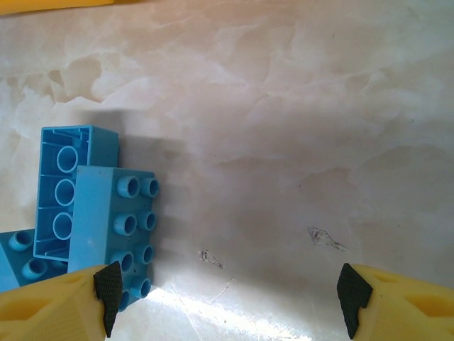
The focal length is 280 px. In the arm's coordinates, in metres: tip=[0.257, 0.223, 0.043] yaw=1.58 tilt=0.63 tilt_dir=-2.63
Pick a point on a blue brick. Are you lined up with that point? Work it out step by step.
Blue brick: pixel (16, 250)
Where the gripper would land, going straight down: (253, 258)
Error right in the image ≈ -0.110 m
Error up in the image ≈ 0.002 m
Image right, in the arm's axes = (cos(yaw), sin(yaw)) = (cos(1.58), sin(1.58)) = (-0.009, 1.000)
Image up, in the arm's axes = (-sin(yaw), cos(yaw)) = (-1.000, -0.009)
Move = error right × image right + error up × image up = -0.110 × (-0.009, 1.000) + 0.002 × (-1.000, -0.009) = (-0.001, -0.110) m
New position = tip + move = (0.257, 0.223) + (-0.001, -0.110) = (0.256, 0.113) m
Length of the move = √((-0.001)² + (-0.110)²) = 0.110 m
Lined up (within 0.02 m)? 0.110 ≥ 0.02, so no
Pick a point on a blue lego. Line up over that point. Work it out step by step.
Blue lego: pixel (114, 219)
Where the gripper would land, going straight down: (253, 258)
Error right in the image ≈ -0.052 m
Error up in the image ≈ 0.017 m
Image right, in the arm's axes = (cos(yaw), sin(yaw)) = (cos(1.58), sin(1.58)) = (-0.009, 1.000)
Image up, in the arm's axes = (-sin(yaw), cos(yaw)) = (-1.000, -0.009)
Move = error right × image right + error up × image up = -0.052 × (-0.009, 1.000) + 0.017 × (-1.000, -0.009) = (-0.017, -0.052) m
New position = tip + move = (0.257, 0.223) + (-0.017, -0.052) = (0.240, 0.171) m
Length of the move = √((-0.017)² + (-0.052)²) = 0.055 m
Lined up to begin with (within 0.02 m)? 0.055 ≥ 0.02, so no
